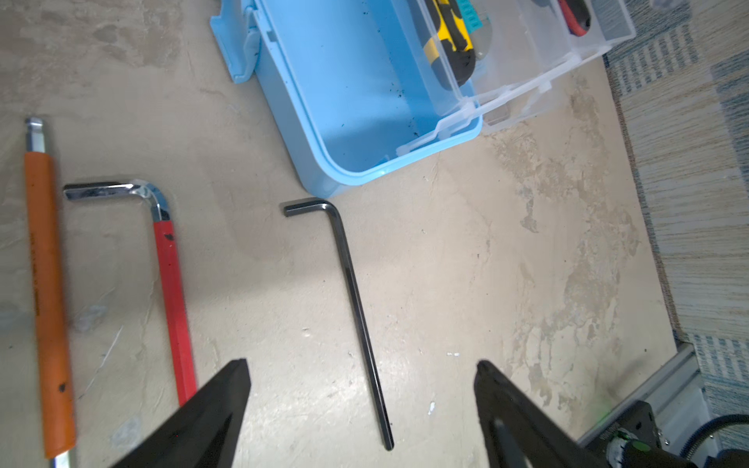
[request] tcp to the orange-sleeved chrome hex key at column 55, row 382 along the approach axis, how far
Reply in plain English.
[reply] The gripper's remaining advance to be level with the orange-sleeved chrome hex key at column 55, row 382 is 1.3 in.
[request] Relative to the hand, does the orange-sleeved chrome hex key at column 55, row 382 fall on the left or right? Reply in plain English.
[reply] To reach the orange-sleeved chrome hex key at column 55, row 382, the hand has to go left.
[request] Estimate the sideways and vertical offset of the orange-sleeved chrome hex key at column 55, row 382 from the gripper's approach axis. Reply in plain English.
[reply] Aligning the claw with the orange-sleeved chrome hex key at column 55, row 382 in gripper coordinates takes 6.4 in left and 1.9 in down.
